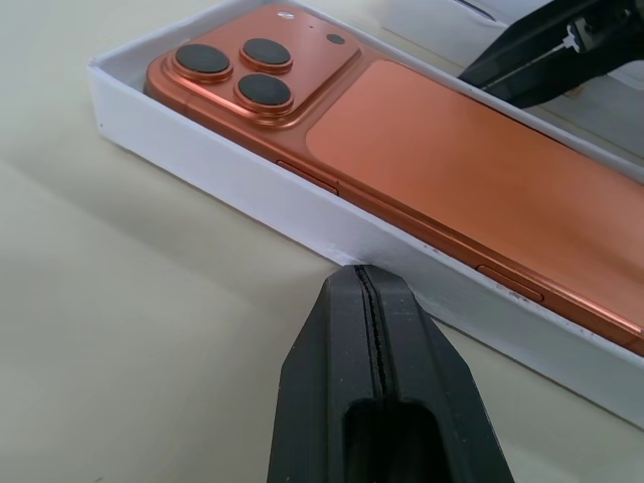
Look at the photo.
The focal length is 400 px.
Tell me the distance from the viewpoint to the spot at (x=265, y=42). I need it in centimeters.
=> Roughly 12 cm from the viewpoint.
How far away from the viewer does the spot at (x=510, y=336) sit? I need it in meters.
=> The camera is 0.09 m from the spot at (x=510, y=336).
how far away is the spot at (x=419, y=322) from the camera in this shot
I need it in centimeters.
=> That's 7 cm.
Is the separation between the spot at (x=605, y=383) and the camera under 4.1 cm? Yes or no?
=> No
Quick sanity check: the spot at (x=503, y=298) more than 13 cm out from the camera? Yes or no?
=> No
